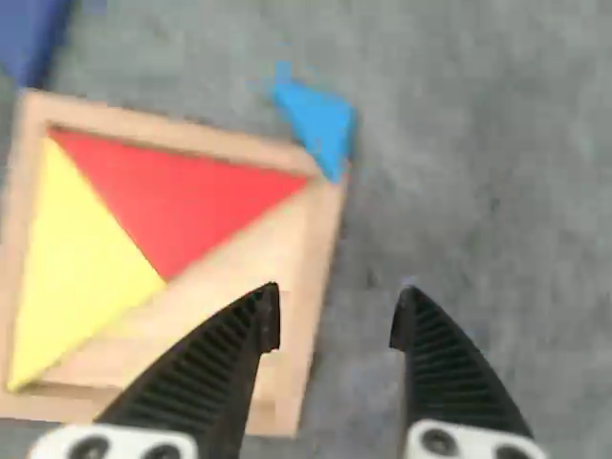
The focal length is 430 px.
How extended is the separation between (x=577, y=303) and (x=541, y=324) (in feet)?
0.070

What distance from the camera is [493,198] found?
20.3 centimetres

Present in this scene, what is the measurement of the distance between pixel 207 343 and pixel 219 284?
0.278 feet

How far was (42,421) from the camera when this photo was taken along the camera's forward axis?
0.580 ft

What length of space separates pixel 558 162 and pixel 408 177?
7.5cm

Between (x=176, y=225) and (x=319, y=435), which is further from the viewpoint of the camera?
(x=319, y=435)

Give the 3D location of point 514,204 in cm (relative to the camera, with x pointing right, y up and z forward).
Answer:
(10.0, 1.0, 20.5)

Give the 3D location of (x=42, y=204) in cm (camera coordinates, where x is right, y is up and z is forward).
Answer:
(-9.6, 0.8, 16.2)

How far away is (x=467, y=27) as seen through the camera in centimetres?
19.1

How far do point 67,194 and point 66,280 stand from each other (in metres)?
0.033

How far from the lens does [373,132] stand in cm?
18.9

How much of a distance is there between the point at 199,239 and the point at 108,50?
0.263ft

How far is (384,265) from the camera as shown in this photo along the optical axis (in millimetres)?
197

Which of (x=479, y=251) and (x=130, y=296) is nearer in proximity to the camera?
(x=130, y=296)

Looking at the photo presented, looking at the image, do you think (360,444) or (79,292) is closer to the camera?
(79,292)

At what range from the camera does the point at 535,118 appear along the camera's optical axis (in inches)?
7.93

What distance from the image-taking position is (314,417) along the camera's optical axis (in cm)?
19.7

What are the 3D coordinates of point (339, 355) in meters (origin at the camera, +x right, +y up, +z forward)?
(0.018, -0.059, 0.198)

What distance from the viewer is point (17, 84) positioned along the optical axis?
0.159 m

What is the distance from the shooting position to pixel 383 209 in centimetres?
19.4
